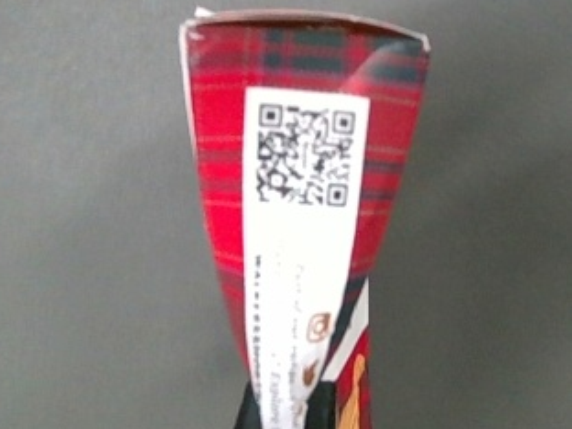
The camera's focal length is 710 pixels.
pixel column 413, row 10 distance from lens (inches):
10.4
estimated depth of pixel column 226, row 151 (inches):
4.3
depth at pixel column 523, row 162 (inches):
10.9
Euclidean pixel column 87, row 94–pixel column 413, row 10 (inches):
5.0
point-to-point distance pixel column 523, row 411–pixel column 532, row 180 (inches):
4.0
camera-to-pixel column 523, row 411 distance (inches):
11.9
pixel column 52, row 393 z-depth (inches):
12.0
